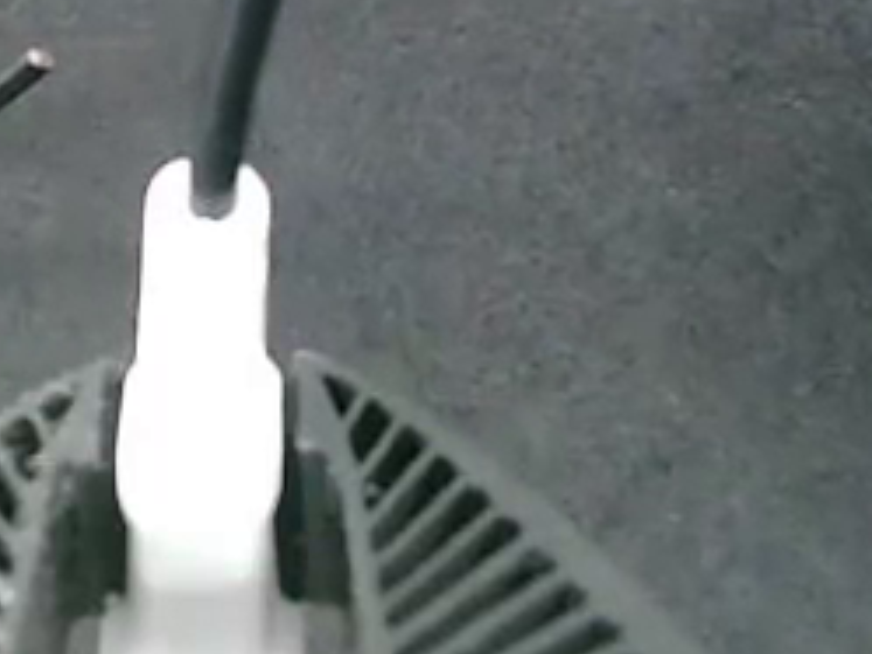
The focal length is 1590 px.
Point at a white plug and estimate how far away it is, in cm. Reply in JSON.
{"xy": [201, 652], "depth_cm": 12.5}
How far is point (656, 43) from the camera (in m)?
0.24
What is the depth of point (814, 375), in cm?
20.9
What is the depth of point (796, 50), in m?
0.23
